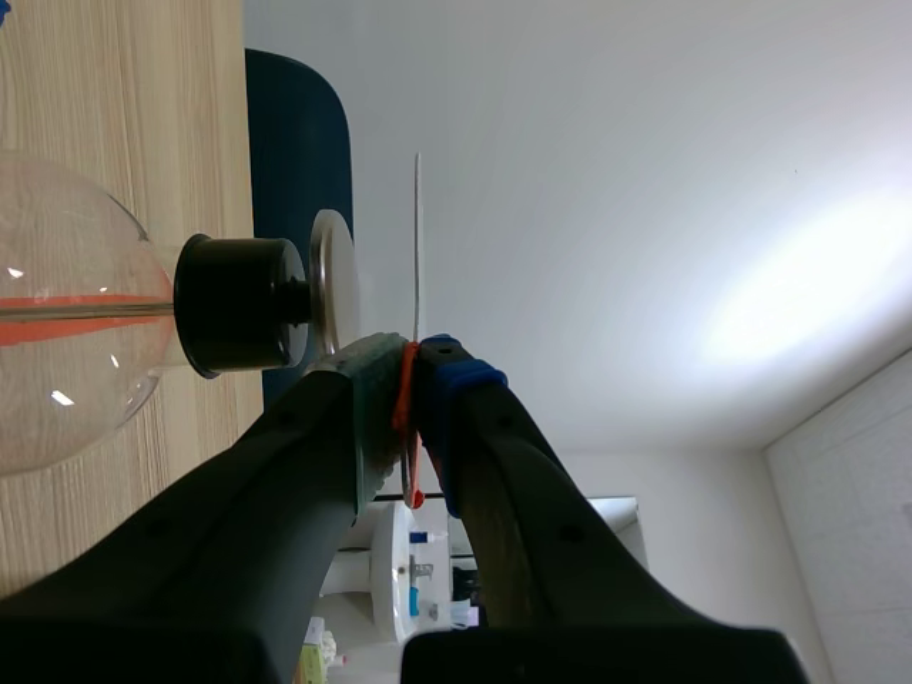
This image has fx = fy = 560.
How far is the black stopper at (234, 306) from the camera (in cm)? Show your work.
Physical span ≈ 3.5 cm
Edges: (174, 306), (309, 306)
Apparent span = 309 - 174 = 135 px
Depth = focal length * physical span / apparent span = 560 * 3.5 / 135 = 14.5 cm
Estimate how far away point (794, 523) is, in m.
2.46
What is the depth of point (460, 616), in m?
2.51
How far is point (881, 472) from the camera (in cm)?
200.7
